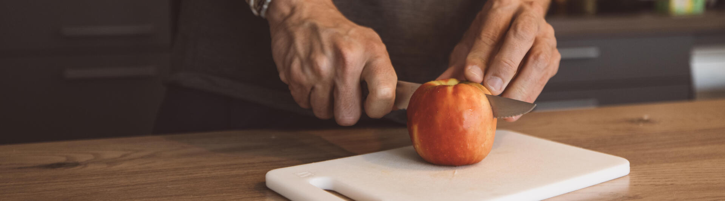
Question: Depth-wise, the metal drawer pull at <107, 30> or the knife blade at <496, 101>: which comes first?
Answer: knife blade

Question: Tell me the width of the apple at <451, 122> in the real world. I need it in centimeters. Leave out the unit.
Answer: 8.2

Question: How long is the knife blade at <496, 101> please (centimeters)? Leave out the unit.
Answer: 12.4

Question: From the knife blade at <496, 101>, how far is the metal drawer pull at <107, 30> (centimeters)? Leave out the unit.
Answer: 95.4

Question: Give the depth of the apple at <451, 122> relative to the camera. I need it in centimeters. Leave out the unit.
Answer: 70.4

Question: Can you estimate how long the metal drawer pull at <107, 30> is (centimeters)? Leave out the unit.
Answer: 16.9

